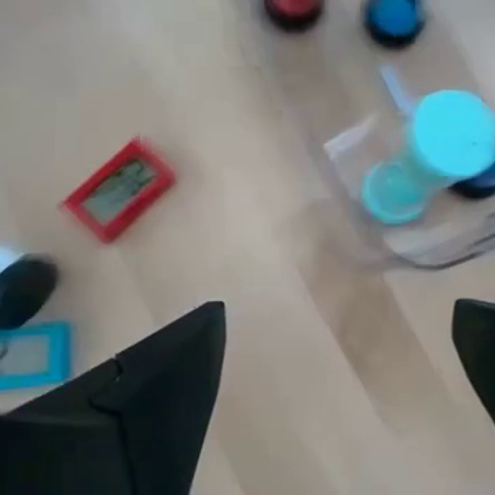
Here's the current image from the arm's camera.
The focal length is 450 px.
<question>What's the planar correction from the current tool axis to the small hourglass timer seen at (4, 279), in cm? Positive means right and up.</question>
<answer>-16.8, -4.3</answer>
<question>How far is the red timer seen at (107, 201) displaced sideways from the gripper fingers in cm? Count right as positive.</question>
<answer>-13.3</answer>
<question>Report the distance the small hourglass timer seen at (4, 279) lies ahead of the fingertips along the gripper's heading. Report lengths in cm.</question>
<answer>11.6</answer>
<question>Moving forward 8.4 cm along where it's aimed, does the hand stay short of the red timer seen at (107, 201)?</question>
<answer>yes</answer>
